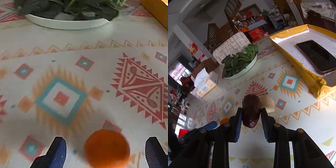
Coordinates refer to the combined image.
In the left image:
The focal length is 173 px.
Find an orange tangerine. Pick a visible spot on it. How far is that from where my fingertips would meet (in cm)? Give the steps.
Where the fingertips would meet: pixel (105, 140), depth ≈ 13.1 cm
Orange tangerine: pixel (107, 151), depth ≈ 11.4 cm
Forward = object depth − fingertip depth = 11.4 − 13.1 = -1.7 cm
Right of the fingertips ≈ 0.1 cm
Down from the fingertips ≈ 0.4 cm
Straight-line distance = √(forward² + right² + down²) = √((-1.7)² + 0.1² + 0.4²) = 1.7 cm
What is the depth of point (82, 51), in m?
0.212
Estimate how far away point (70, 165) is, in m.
0.128
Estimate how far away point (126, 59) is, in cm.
22.0
